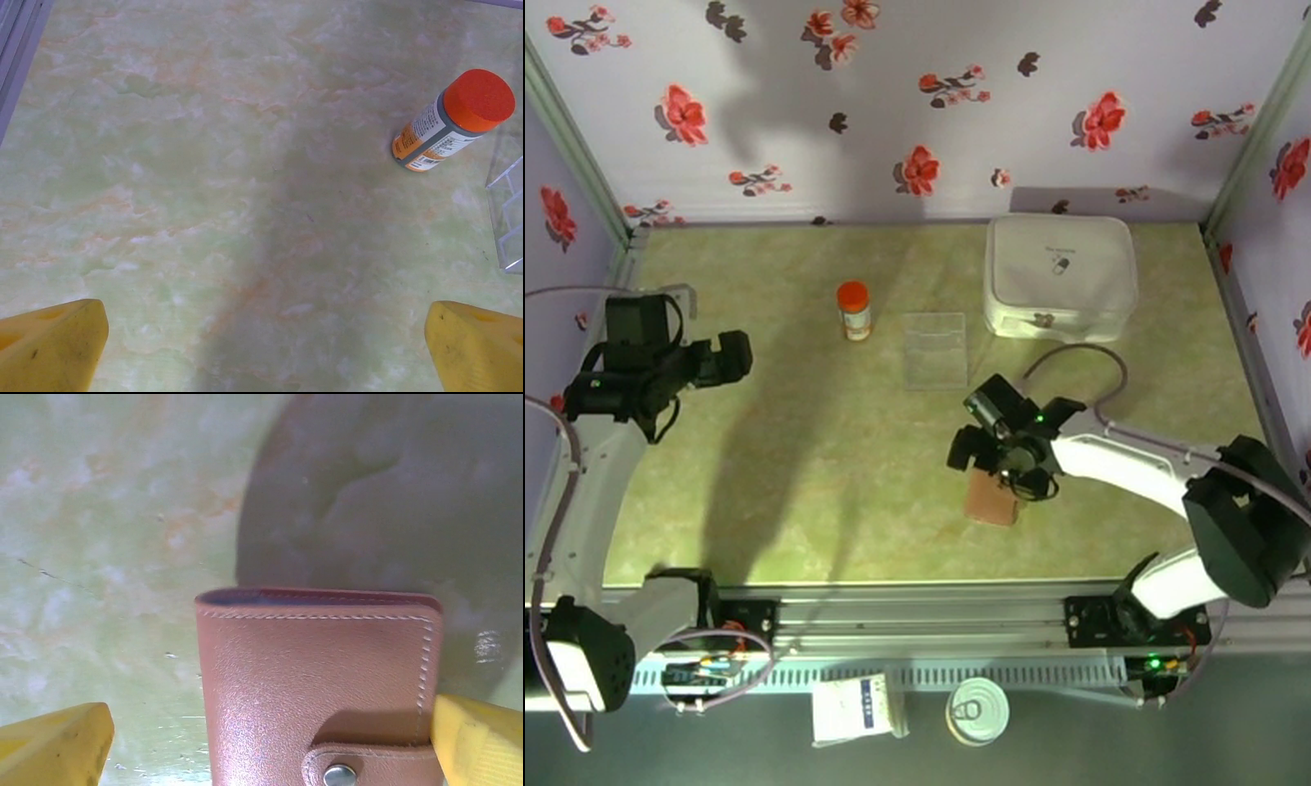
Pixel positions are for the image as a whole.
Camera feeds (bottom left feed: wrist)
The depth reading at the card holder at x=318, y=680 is 9 cm.
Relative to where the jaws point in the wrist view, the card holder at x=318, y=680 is 1 cm up.
